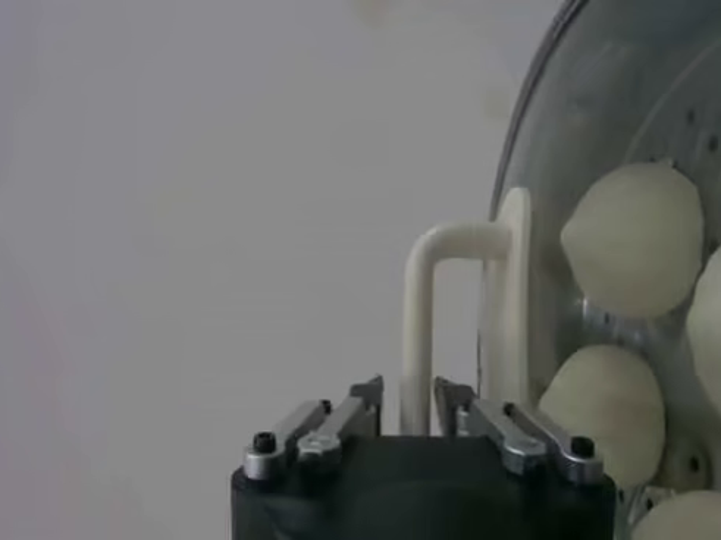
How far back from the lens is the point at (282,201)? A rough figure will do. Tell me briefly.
Somewhere near 59 cm.

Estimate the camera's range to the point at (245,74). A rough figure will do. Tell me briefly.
Around 64 cm.

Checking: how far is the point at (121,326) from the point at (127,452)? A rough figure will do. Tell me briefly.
It's about 13 cm.

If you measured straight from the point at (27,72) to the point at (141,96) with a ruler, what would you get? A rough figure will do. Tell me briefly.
Close to 15 cm.

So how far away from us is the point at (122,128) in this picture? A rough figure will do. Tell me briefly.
Somewhere near 62 cm.

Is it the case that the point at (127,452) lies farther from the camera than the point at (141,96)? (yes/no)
No.

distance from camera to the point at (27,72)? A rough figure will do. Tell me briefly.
Its depth is about 64 cm.

